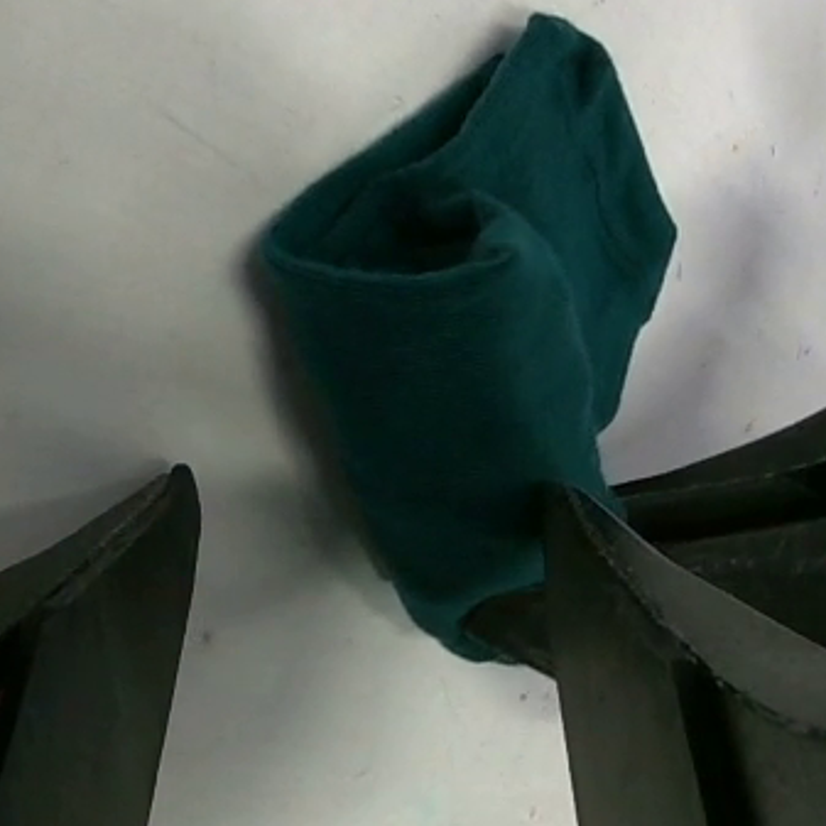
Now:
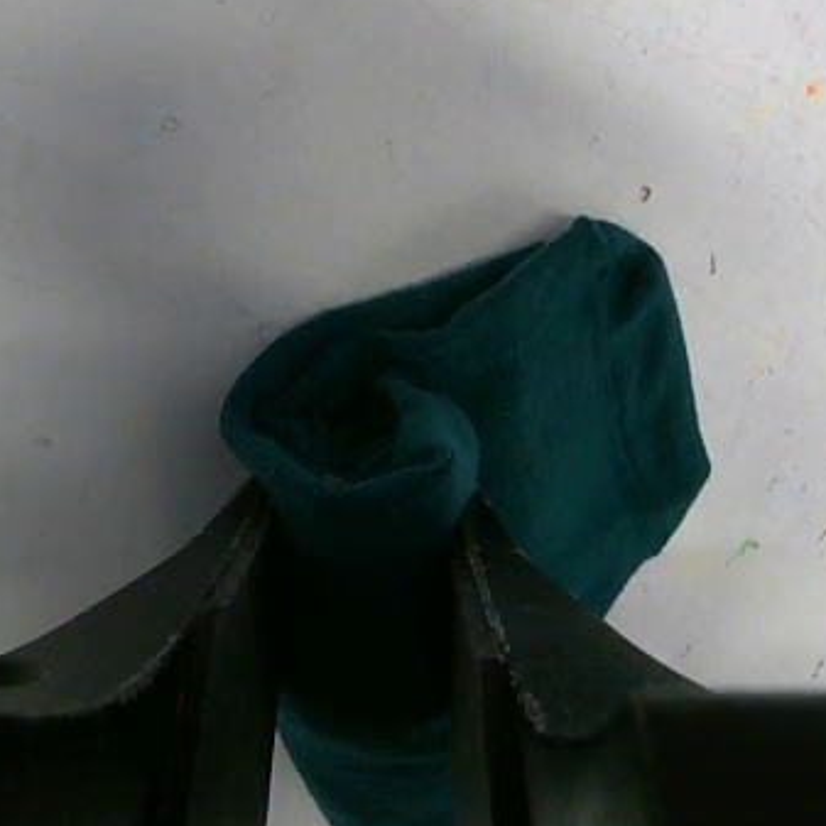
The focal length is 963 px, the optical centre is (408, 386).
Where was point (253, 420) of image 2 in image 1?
moved
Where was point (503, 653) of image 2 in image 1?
on the gripper
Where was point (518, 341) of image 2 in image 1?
moved
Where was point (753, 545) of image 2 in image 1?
hidden
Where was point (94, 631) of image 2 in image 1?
on the gripper
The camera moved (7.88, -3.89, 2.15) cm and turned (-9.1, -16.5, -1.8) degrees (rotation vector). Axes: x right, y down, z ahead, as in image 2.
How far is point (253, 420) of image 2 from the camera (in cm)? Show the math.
Same point in image 1: it moved, so can't triangulate
Estimated depth ≈ 14.6 cm
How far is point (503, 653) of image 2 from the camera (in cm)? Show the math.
Same point in image 1: it moves with the camera, so can't triangulate
Estimated depth ≈ 8.2 cm
